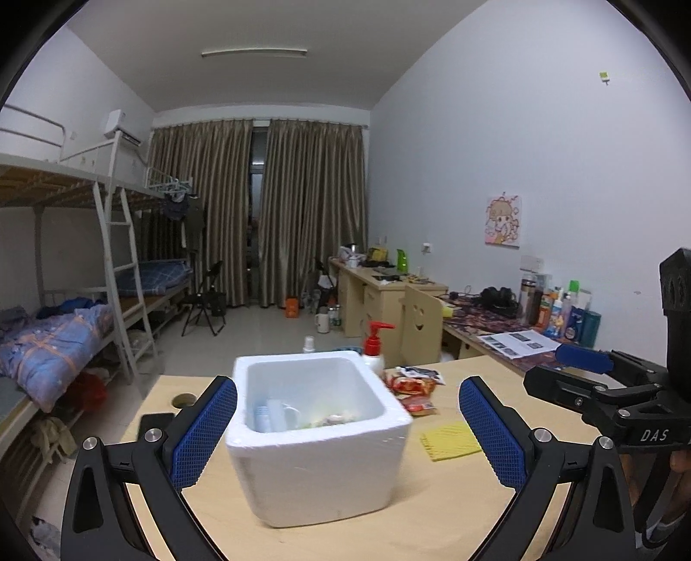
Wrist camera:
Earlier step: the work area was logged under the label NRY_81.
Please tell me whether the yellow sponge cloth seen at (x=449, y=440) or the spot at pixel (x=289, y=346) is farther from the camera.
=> The spot at pixel (x=289, y=346)
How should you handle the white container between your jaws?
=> Grip it gently and keep it level, since it looks like foam that could dent and there are things inside.
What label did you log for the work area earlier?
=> NRY_81
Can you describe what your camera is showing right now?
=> A gripper with blue-padded jaws is around a white foam box on a wooden table, in a dorm-like room with bunk beds, desks and closed curtains.
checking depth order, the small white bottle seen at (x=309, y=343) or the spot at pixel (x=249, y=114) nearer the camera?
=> The small white bottle seen at (x=309, y=343)
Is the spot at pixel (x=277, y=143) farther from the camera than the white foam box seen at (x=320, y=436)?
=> Yes
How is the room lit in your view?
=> Dim, fairly even indoor light
